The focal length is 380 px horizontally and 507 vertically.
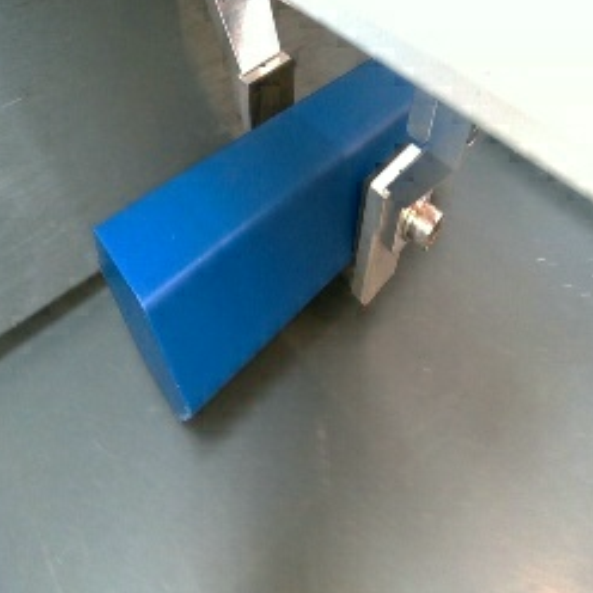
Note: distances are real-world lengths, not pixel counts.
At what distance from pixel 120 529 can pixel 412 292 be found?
12.1 centimetres

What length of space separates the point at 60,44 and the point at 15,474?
11.0 cm

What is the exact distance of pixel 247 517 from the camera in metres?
0.11

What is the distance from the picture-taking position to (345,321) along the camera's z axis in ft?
0.48

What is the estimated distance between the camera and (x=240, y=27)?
0.462ft

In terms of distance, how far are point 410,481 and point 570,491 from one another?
2.03 inches

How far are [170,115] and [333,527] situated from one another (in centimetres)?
13.1

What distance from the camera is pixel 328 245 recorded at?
138 millimetres

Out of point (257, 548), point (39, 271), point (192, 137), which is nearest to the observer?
point (257, 548)

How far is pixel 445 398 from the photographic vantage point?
13.2cm

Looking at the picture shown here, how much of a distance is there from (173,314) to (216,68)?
100 mm

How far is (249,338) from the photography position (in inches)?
4.92

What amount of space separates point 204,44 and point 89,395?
0.381ft

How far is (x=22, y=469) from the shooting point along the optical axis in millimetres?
112

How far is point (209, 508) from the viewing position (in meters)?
0.11

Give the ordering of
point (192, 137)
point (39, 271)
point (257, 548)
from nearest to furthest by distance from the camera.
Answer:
point (257, 548) < point (39, 271) < point (192, 137)

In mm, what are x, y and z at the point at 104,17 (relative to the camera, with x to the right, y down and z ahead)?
(-72, -78, 138)

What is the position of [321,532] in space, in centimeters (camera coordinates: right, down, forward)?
(0.7, 5.2, 10.9)

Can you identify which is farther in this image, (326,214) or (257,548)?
(326,214)

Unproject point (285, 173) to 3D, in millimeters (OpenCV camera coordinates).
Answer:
(-4, -30, 123)

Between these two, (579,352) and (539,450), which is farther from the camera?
(579,352)

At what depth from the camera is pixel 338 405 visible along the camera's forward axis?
12.9cm
